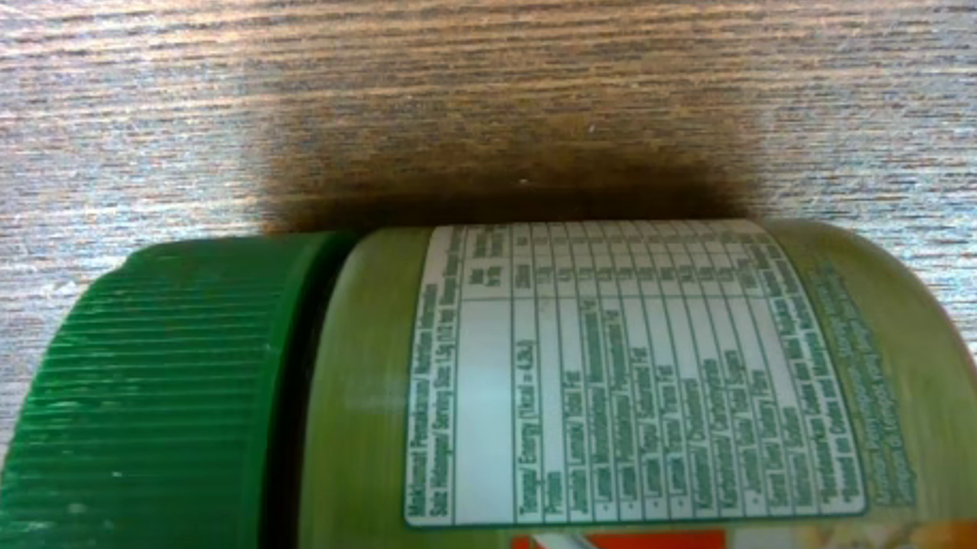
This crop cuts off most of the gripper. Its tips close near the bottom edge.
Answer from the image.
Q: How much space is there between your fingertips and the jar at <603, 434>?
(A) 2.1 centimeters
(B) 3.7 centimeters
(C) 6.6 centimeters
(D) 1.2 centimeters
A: (B)
